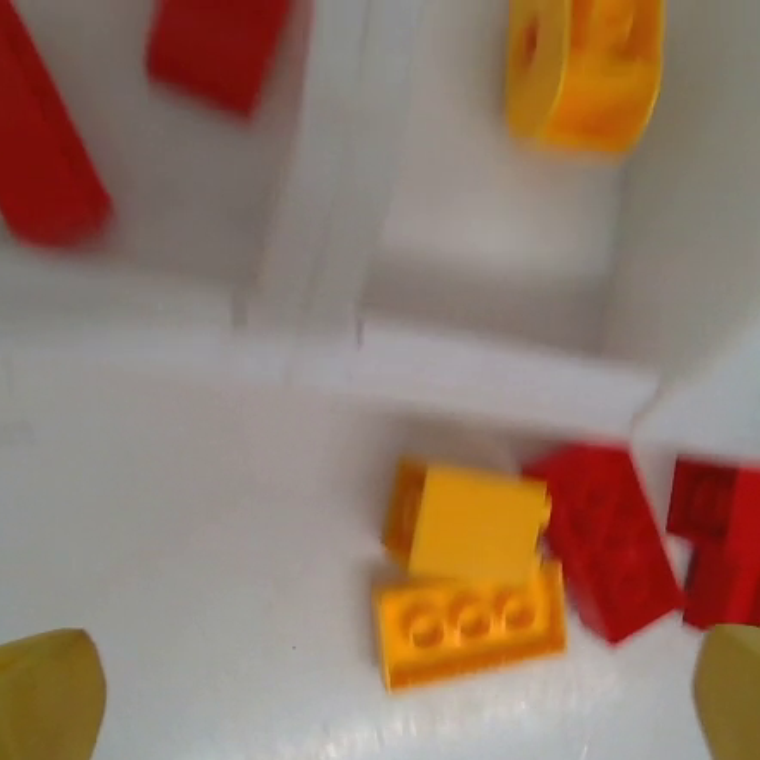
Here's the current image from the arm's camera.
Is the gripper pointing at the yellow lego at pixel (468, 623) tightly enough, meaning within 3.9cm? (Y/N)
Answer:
N
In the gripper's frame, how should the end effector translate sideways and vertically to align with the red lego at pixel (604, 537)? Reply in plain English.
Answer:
To center the red lego at pixel (604, 537) on the tool axis, the gripper moves 6.9cm to the right and 6.1cm down.
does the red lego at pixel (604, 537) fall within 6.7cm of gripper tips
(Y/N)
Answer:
N
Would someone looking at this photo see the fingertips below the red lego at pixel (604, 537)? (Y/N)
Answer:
Y.
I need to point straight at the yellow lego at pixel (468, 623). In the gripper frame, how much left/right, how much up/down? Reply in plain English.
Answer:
The in-plane displacement from the gripper axis to the yellow lego at pixel (468, 623) amounts to 2.5cm to the right and 8.7cm down.
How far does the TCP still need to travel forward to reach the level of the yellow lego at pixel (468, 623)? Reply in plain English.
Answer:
To be level with the yellow lego at pixel (468, 623), the gripper must still advance 10.2cm.
